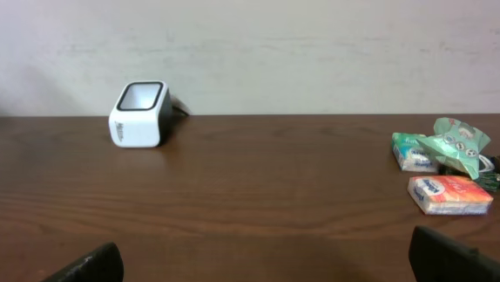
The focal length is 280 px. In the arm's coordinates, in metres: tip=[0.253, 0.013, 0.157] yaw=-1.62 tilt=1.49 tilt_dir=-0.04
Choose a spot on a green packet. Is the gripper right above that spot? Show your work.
Green packet: at (454, 147)
Going straight down, the gripper lands: below the picture
Gap right in the picture ≈ 0.253 m
Gap up in the picture ≈ 0.260 m
Picture right, in the arm's axes = (cos(yaw), sin(yaw)) = (cos(-1.62), sin(-1.62)) = (-0.049, -0.999)
Picture up, in the arm's axes = (-sin(yaw), cos(yaw)) = (0.999, -0.049)
Move = gap right · picture right + gap up · picture up = 0.253 · (-0.049, -0.999) + 0.260 · (0.999, -0.049) = (0.247, -0.265) m
Target = tip + move = (0.253, 0.013) + (0.247, -0.265) = (0.500, -0.252) m
Distance to move = √(0.247² + (-0.265)²) = 0.362 m
Lined up (within 0.02 m)? 0.362 ≥ 0.02, so no
